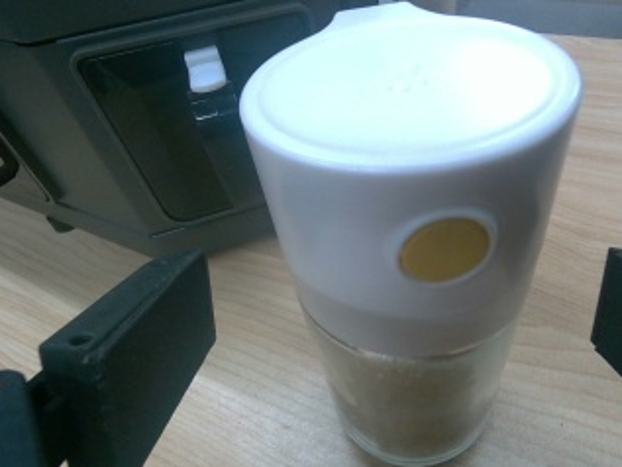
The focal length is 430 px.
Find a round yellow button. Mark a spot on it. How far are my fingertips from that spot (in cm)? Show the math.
Where the fingertips would meet: pixel (398, 260), depth ~ 11.2 cm
Round yellow button: pixel (446, 248), depth ~ 6.5 cm
Ahead = object depth - fingertip depth = 6.5 - 11.2 = -4.7 cm
Right of the fingertips ~ 0.4 cm
Down from the fingertips ~ -0.5 cm
Distance = sqrt(ahead**2 + right**2 + down**2) = sqrt((-4.7)**2 + 0.4**2 + (-0.5)**2) = 4.7 cm
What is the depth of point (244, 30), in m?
0.155
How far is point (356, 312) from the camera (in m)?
0.080
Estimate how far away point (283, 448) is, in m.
0.153
